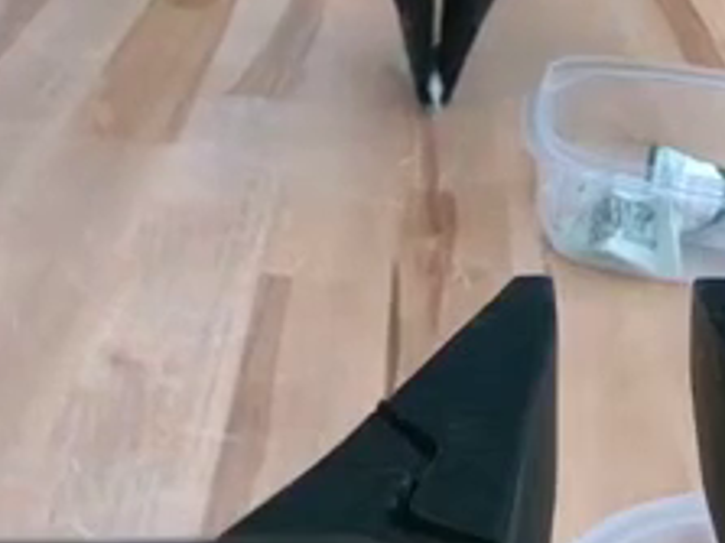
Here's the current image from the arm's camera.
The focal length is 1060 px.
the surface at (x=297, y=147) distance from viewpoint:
43.9 cm
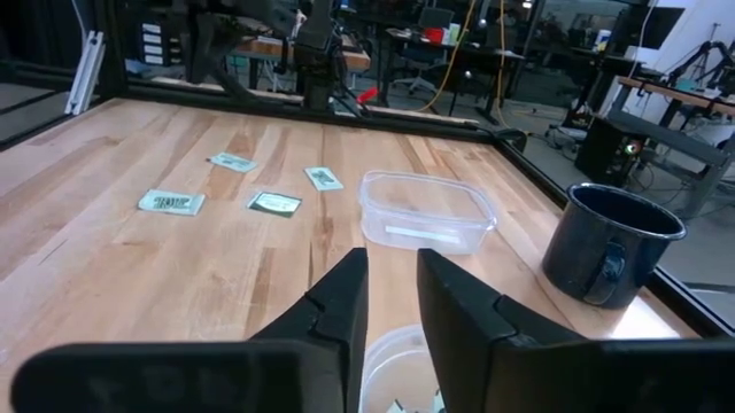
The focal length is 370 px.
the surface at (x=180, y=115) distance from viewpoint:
64.3 cm
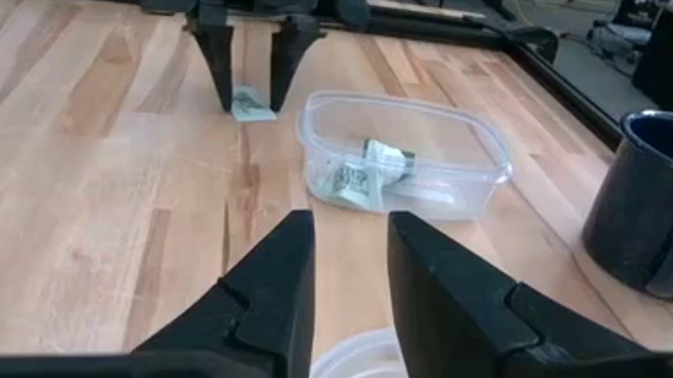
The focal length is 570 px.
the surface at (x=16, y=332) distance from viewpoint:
25.7 cm
